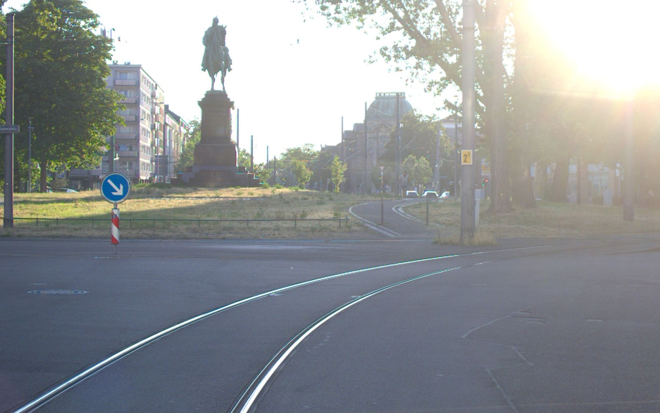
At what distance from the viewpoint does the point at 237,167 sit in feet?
256

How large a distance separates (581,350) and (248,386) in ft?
13.4

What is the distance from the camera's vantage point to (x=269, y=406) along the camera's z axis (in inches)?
359

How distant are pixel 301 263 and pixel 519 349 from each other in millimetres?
13281

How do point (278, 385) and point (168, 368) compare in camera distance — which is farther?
point (168, 368)

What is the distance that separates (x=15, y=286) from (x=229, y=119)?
2379 inches

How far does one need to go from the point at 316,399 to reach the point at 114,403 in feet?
4.78

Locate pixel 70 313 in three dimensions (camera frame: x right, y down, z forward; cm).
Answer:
(-303, 124, 1488)

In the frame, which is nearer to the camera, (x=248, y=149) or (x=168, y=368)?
(x=168, y=368)

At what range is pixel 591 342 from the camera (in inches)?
517

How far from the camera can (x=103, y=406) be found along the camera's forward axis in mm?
9009

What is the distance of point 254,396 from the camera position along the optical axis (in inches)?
377

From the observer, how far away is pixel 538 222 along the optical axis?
44.5 meters

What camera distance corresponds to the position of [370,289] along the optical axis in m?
19.5

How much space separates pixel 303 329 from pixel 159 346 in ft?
6.85

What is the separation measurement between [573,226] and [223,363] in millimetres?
34552

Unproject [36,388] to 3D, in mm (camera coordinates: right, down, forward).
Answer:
(-2220, 1364, 9646)

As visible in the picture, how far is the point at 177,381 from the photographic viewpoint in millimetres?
10149

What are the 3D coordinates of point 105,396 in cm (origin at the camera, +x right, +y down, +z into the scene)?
(-164, 138, 933)

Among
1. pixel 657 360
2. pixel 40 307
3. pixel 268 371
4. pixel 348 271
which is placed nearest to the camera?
pixel 268 371

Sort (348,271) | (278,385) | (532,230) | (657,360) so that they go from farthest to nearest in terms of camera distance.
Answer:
(532,230) > (348,271) > (657,360) > (278,385)

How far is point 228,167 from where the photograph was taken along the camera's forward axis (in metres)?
77.2

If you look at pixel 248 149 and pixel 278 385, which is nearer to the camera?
pixel 278 385
